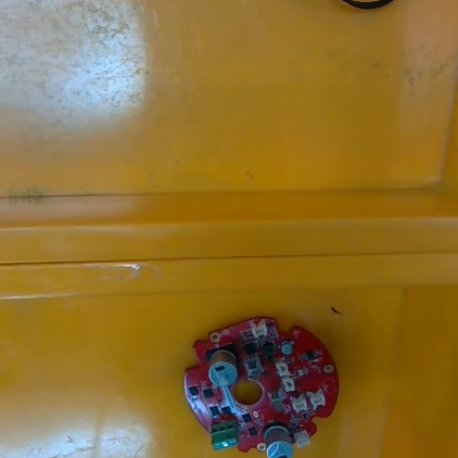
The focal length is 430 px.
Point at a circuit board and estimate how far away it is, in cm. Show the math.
Position in the image: (290, 380)
Edges: (185, 384), (338, 384)
Apparent size = 338 - 185 = 153 px
Real size ≈ 9.2 cm
Depth = focal length * real size / apparent size = 430 * 9.2 / 153 = 25.9 cm
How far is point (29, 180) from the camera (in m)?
0.224
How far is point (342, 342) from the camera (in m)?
0.259
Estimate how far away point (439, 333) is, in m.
0.229
